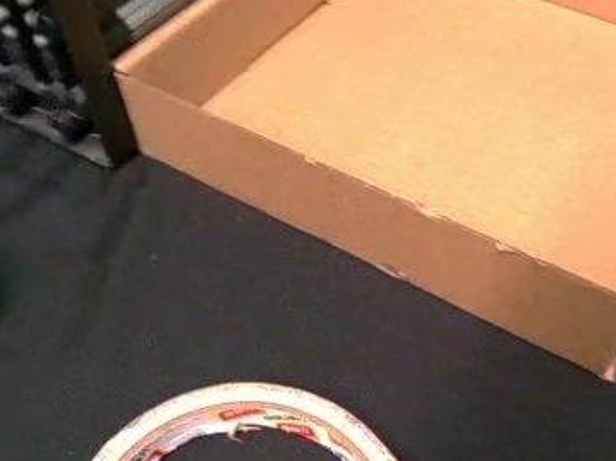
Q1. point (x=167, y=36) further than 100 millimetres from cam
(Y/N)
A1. Y

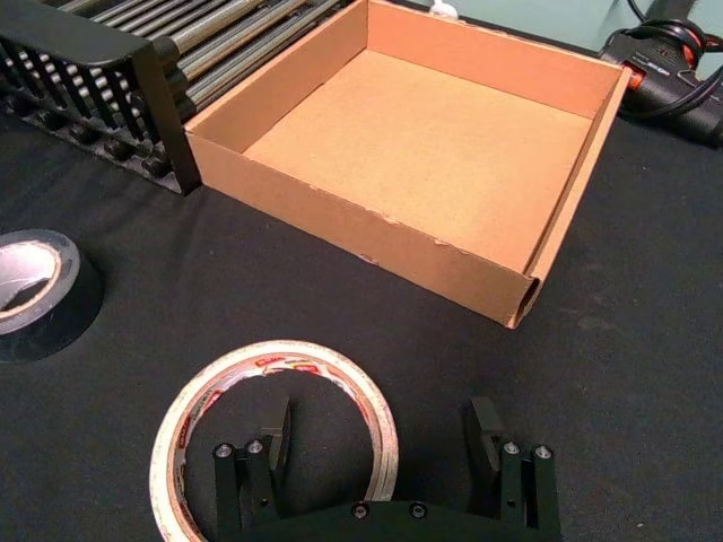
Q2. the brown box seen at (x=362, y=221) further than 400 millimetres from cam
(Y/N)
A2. N

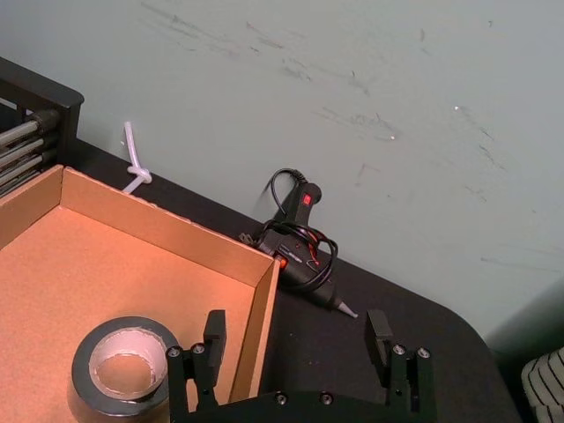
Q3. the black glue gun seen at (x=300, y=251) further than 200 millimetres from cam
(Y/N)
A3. Y

